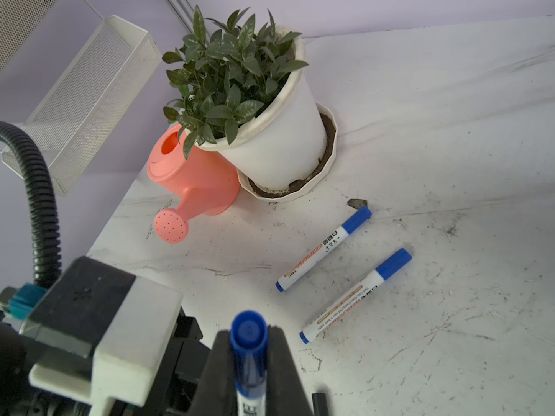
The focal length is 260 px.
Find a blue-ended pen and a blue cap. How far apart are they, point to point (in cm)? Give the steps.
Blue-ended pen: at (247, 326), depth ≈ 7.9 cm
Blue cap: at (362, 216), depth ≈ 29.2 cm
Difference across the image ≈ 13.2 cm
Depth difference = 29.2 - 7.9 = 21.3 cm
Straight-line distance = √(difference across the image² + depth difference²) = √(13.2² + 21.3²) = 25.1 cm
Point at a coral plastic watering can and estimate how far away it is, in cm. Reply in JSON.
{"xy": [201, 177], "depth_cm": 36.9}
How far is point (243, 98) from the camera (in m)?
0.262
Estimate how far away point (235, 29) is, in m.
0.270
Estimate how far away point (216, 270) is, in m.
0.387
